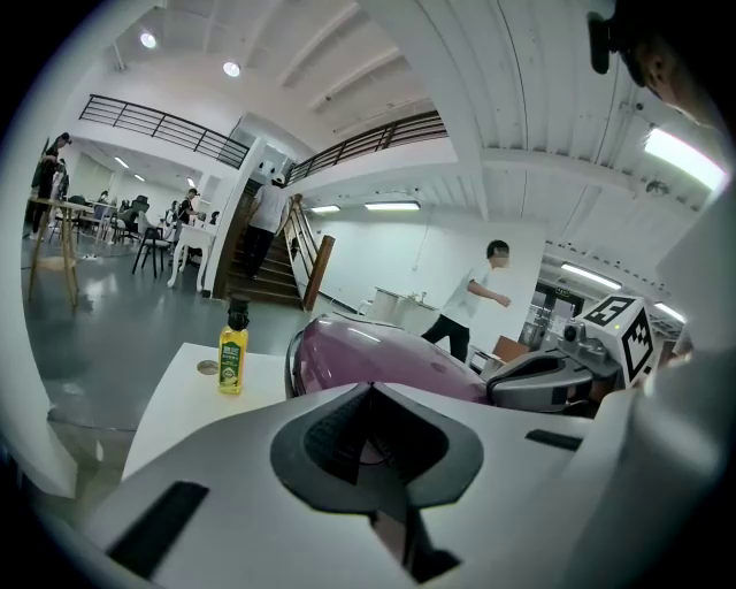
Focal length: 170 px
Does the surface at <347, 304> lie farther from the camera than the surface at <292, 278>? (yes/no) yes
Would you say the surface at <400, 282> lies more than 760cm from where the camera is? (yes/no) no
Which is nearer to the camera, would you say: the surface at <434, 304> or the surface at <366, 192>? the surface at <434, 304>
